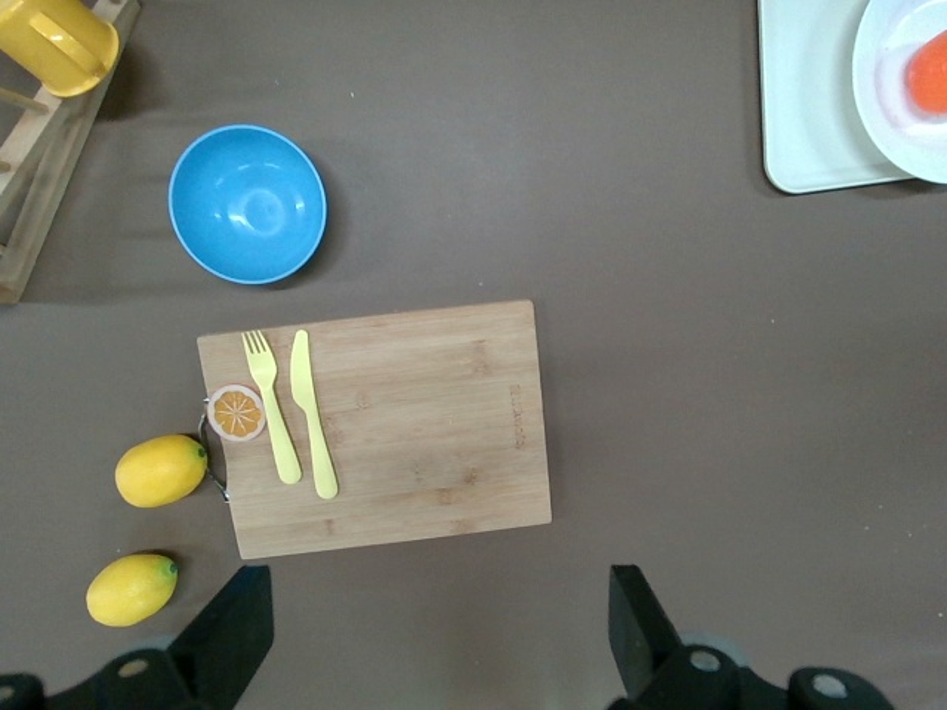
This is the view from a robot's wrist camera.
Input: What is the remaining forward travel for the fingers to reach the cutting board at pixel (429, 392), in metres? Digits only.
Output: 0.411
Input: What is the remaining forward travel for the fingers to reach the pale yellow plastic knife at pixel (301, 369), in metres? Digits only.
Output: 0.399
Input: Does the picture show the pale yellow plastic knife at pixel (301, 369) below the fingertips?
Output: no
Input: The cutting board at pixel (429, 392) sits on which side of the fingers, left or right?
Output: left
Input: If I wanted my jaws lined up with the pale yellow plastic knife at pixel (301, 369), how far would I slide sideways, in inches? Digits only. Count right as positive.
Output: -6.4
